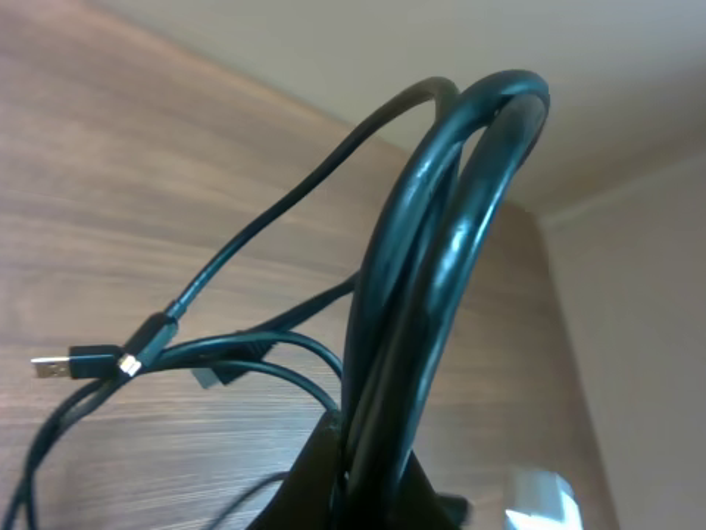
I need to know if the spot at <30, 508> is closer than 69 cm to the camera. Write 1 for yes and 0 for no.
1
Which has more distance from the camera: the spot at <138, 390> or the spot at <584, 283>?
The spot at <584, 283>
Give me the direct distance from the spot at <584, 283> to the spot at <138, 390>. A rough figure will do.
85 cm
